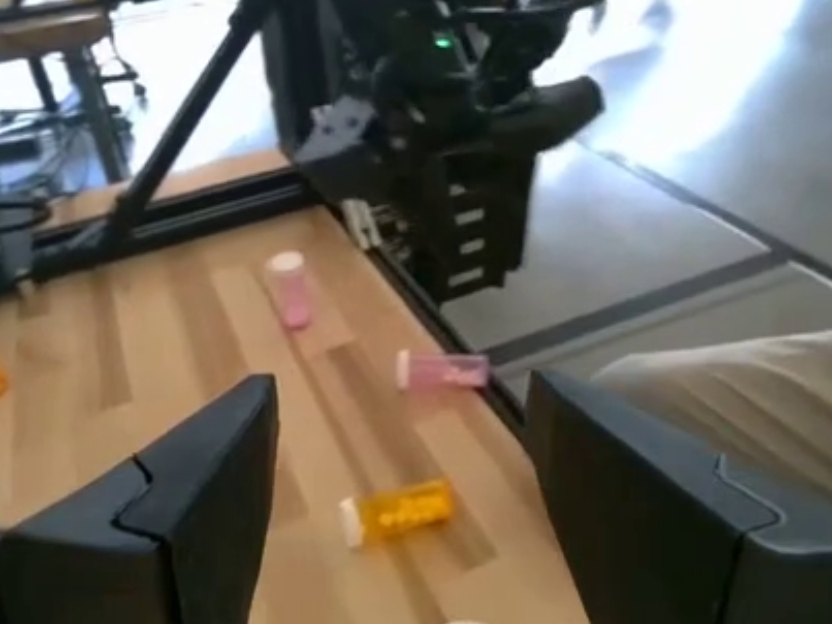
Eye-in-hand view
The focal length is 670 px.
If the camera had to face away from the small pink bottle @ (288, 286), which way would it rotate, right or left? Right.
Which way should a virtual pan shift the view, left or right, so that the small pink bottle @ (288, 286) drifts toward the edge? Right.
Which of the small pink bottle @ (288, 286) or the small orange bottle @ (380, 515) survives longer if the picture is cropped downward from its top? The small orange bottle.
